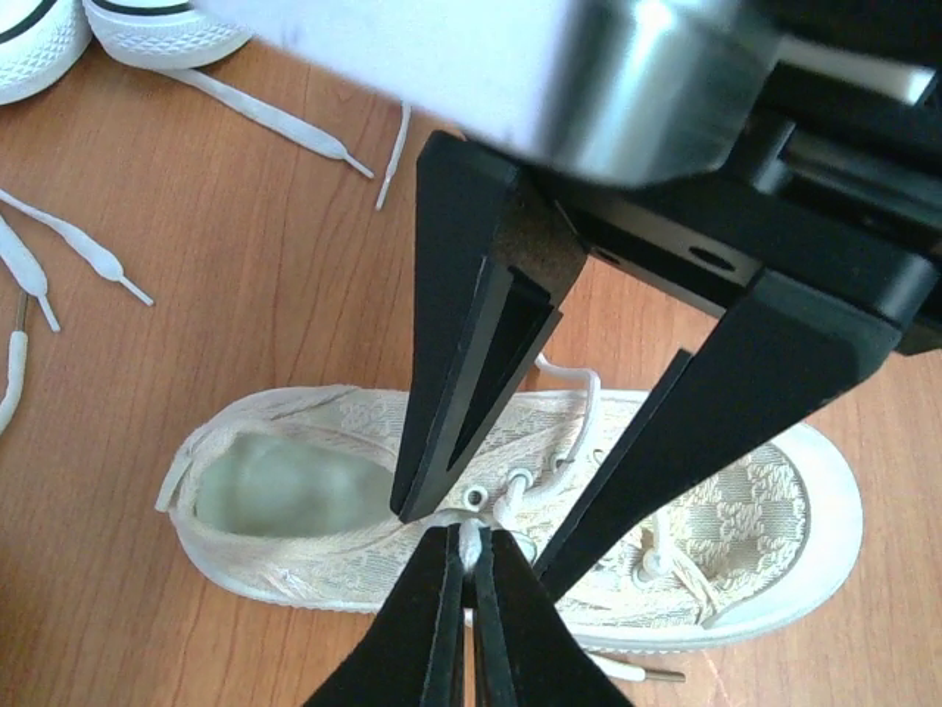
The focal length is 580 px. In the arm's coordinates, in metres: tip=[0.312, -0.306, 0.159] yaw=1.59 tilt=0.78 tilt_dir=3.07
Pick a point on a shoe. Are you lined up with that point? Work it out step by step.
Shoe: at (44, 33)
Where the gripper would land if it went straight down: (469, 564)
Error right in the picture ≈ -0.189 m
Error up in the picture ≈ 0.232 m
Picture right, in the arm's axes = (cos(yaw), sin(yaw)) = (cos(1.59), sin(1.59)) = (-0.019, 1.000)
Picture up, in the arm's axes = (-sin(yaw), cos(yaw)) = (-1.000, -0.019)
Move = error right × picture right + error up × picture up = -0.189 × (-0.019, 1.000) + 0.232 × (-1.000, -0.019) = (-0.228, -0.193) m
Goal = tip + move = (0.312, -0.306) + (-0.228, -0.193) = (0.084, -0.499) m
Distance to move = √((-0.228)² + (-0.193)²) = 0.299 m
Lined up (within 0.02 m)? 0.299 ≥ 0.02, so no
